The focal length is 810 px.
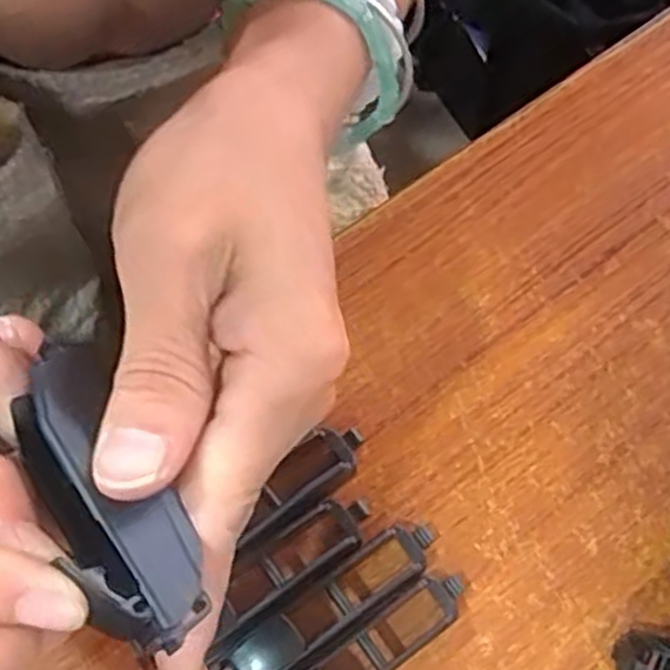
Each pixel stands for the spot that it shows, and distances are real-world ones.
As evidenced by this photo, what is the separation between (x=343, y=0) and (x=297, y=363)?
132 millimetres

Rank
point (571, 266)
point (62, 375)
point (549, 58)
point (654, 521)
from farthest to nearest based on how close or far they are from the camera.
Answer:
point (549, 58)
point (571, 266)
point (654, 521)
point (62, 375)

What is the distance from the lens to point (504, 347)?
0.275m

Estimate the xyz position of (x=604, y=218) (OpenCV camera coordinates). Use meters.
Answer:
(0.099, -0.042, 0.292)

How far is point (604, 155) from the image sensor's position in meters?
0.301

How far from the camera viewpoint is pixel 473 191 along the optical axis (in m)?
0.297

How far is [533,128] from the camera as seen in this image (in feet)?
0.998

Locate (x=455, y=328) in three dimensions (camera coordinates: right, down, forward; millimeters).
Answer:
(43, -1, 279)

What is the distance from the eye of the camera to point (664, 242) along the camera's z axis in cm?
28.8

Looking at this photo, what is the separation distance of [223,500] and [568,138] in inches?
7.90

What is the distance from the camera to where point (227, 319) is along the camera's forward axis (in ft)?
0.595

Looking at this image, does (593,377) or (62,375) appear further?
(593,377)

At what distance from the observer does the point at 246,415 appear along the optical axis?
0.177m

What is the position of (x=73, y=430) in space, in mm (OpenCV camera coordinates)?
(-53, 21, 177)

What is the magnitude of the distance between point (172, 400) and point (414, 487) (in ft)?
0.358

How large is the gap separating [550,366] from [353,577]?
0.098 meters

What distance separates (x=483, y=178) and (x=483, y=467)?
0.107 metres

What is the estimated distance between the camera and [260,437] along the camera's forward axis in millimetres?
176

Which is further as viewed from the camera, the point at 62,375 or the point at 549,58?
the point at 549,58

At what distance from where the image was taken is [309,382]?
17.5 centimetres

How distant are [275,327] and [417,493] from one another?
4.11 inches

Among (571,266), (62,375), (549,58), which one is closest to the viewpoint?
(62,375)
